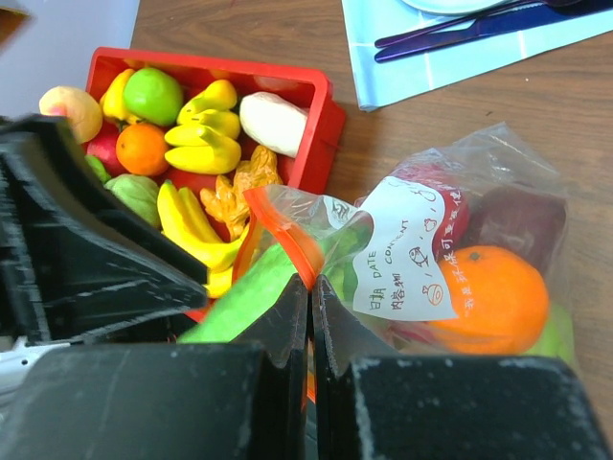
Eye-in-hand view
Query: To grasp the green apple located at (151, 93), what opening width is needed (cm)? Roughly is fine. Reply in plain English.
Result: The breadth of the green apple located at (151, 93) is about 7cm.
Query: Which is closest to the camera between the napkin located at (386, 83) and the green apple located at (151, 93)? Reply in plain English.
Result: In the depth comparison of the napkin located at (386, 83) and the green apple located at (151, 93), the closer one is the napkin.
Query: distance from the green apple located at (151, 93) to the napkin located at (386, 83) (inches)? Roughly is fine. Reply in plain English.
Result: Measured point to point, the green apple located at (151, 93) and the napkin located at (386, 83) are 12in apart.
